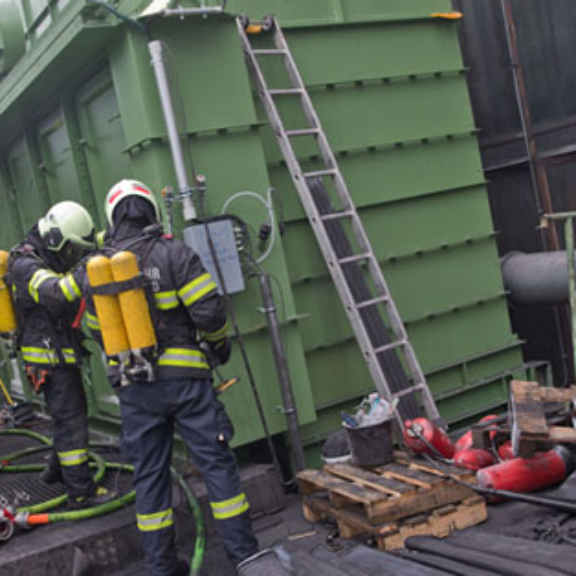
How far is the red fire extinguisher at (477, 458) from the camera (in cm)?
525.0
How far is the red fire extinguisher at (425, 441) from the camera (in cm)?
541.8
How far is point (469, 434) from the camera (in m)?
5.57
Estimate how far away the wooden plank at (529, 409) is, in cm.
497.7
